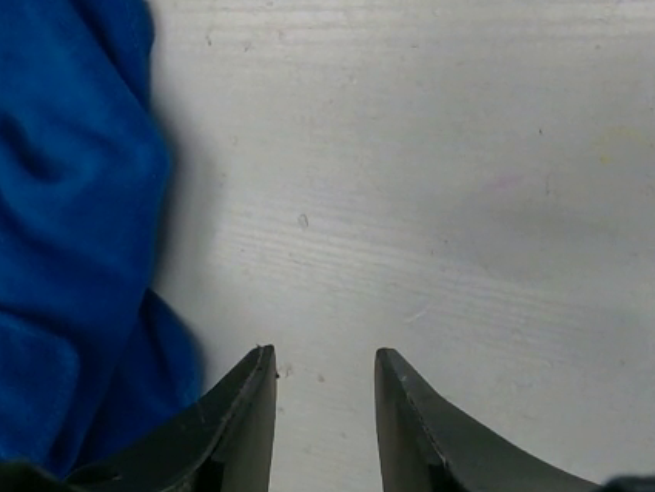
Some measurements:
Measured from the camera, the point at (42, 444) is 21.4 cm away.
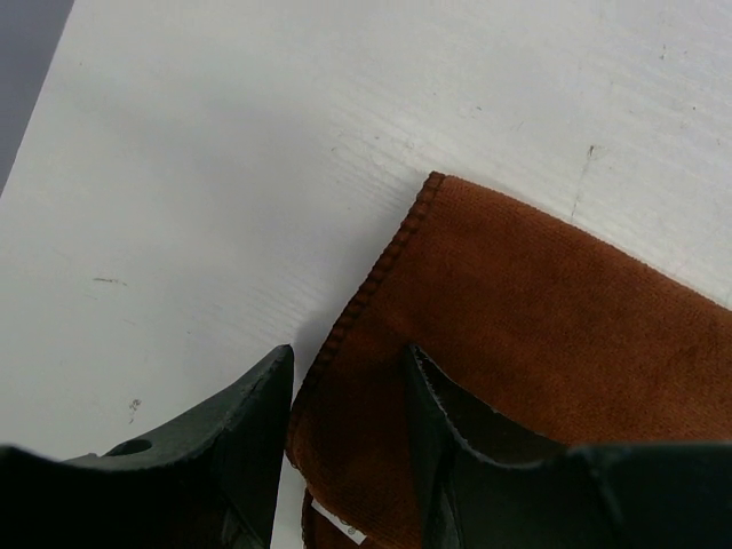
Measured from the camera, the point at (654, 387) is 13.6 cm away.
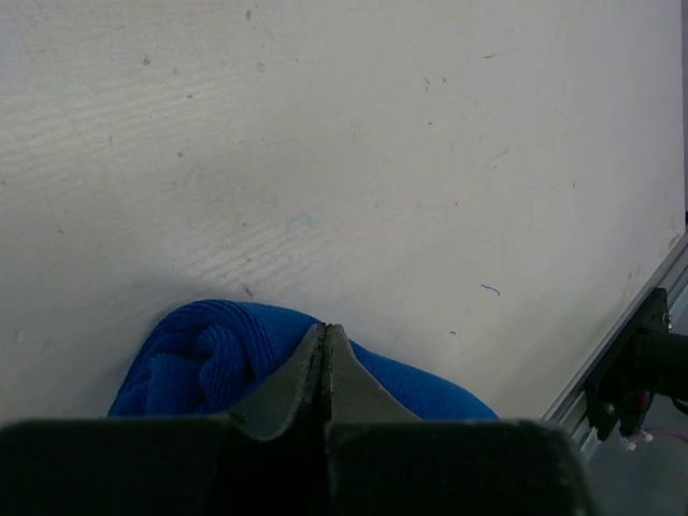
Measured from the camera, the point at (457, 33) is 23.1 cm away.
